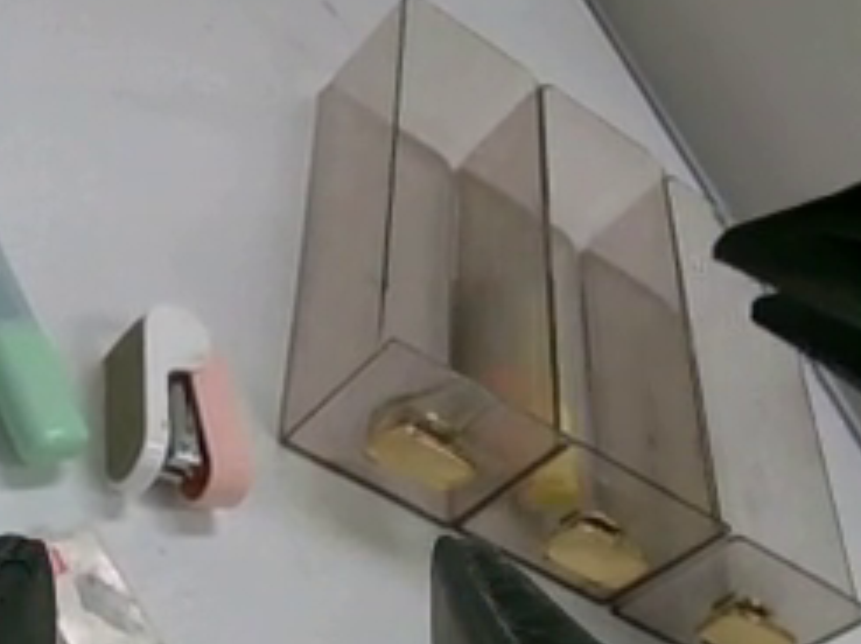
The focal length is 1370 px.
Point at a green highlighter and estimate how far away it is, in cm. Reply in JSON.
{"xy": [22, 372], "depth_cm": 40.9}
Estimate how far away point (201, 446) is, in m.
0.432
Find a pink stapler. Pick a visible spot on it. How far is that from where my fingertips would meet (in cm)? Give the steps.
Where the fingertips would meet: at (238, 561), depth ≈ 14.9 cm
Pink stapler: at (180, 428), depth ≈ 42.9 cm
Ahead = object depth - fingertip depth = 42.9 - 14.9 = 28.0 cm
Right of the fingertips ≈ -2.9 cm
Down from the fingertips ≈ -1.1 cm
Distance = √(ahead² + right² + down²) = √(28.0² + (-2.9)² + (-1.1)²) = 28.2 cm
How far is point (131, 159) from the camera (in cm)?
52.0
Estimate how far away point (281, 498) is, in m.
0.470
